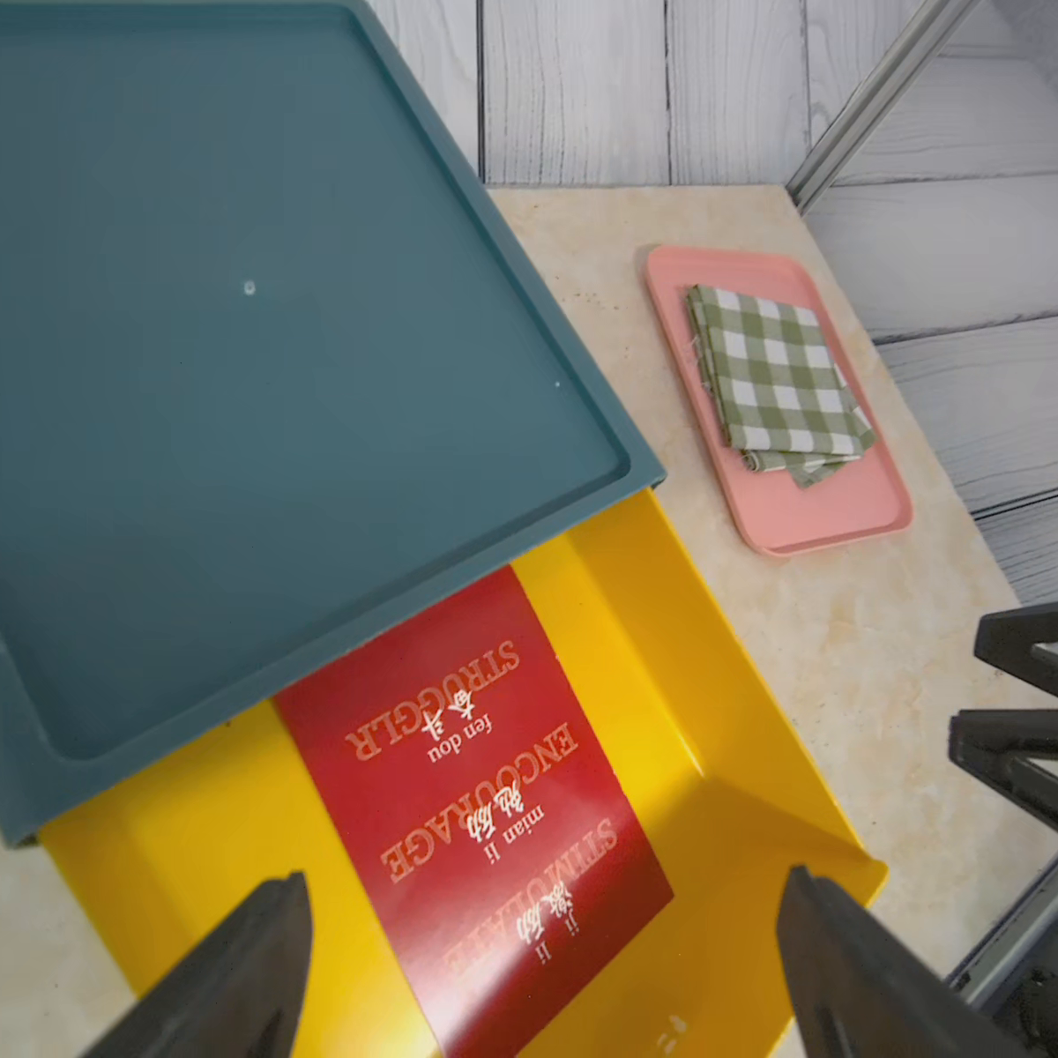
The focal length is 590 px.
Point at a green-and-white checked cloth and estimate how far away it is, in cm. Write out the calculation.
Position in the image: (794, 420)
Edges: (728, 292), (822, 479)
Size in the image = sqrt((822 - 728)^2 + (479 - 292)^2) = 209 px
Real size ≈ 19.0 cm
Depth = focal length * real size / size in the image = 590 * 19.0 / 209 = 53.6 cm
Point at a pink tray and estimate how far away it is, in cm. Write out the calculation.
Position in the image: (788, 519)
Edges: (721, 250), (835, 544)
Size in the image = sqrt((835 - 721)^2 + (544 - 250)^2) = 315 px
Real size ≈ 30.0 cm
Depth = focal length * real size / size in the image = 590 * 30.0 / 315 = 56.2 cm
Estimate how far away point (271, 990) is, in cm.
8.0
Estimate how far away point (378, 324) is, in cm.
18.3
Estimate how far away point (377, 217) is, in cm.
19.5
